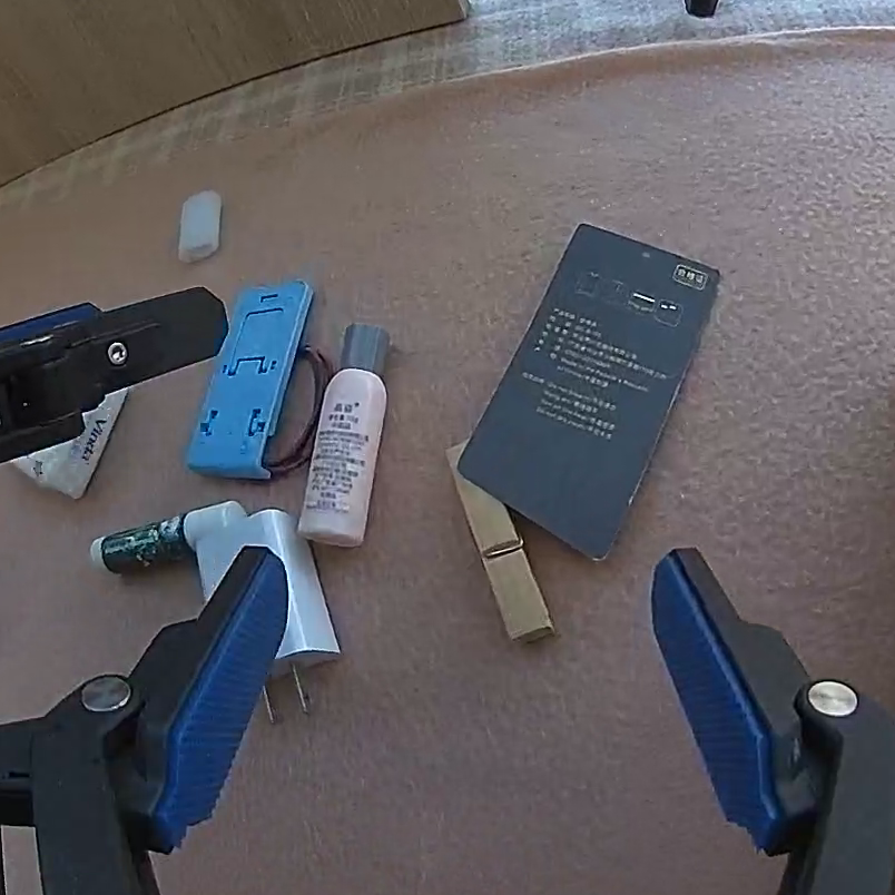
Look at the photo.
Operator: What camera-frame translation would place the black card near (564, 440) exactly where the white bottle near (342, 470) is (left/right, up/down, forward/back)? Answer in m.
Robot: 0.065 left / 0.010 down / 0.010 forward
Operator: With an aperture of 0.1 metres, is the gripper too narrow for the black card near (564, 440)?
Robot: nope
